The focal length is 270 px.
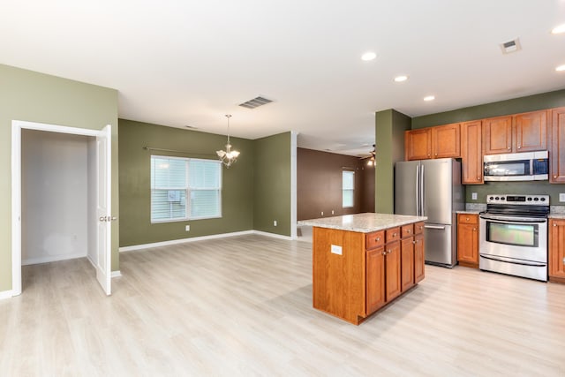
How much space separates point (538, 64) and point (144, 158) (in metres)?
6.64

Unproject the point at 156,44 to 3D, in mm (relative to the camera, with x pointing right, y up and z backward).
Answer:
(-1281, 1466, -2783)

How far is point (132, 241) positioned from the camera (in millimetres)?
5758

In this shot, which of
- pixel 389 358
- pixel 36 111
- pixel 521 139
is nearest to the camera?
pixel 389 358

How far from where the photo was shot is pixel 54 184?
4.82m

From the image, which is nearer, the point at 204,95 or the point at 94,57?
the point at 94,57

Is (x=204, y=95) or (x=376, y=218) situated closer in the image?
(x=376, y=218)

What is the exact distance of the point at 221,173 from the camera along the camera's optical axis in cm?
718

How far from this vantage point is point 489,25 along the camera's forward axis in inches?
96.3

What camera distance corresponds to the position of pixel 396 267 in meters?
3.00

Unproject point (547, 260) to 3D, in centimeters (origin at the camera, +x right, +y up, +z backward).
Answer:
(358, -97, -369)

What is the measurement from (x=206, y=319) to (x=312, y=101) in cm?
357

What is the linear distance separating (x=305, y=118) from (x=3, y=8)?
445cm

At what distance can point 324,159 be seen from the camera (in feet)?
34.0

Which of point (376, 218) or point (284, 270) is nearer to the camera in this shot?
point (376, 218)

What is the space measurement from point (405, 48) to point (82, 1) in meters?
2.94

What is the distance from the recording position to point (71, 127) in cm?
361

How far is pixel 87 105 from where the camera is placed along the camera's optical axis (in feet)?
12.3

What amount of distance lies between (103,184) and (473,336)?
4.27 metres

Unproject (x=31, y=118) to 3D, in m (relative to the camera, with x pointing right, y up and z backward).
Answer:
(-3.09, 0.86, -3.36)

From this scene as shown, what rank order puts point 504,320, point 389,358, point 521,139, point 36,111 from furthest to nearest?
point 521,139
point 36,111
point 504,320
point 389,358

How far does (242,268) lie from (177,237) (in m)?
2.71

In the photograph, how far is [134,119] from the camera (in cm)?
573
